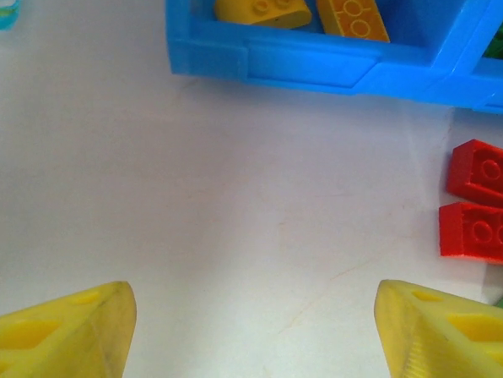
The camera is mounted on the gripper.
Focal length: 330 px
After rotating the image 360 degrees, does the red lego at pixel (477, 232) appear to the left of the small yellow lego at pixel (250, 2)?
no

If the image were mirrored left to right before planning, on which side, left or right, would the translucent blue plastic three-bin tray at pixel (443, 18) appear?
left

Suppose someone rolled the red lego at pixel (477, 232) directly at the small yellow lego at pixel (250, 2). Would it head toward the right or left of the photo?
left

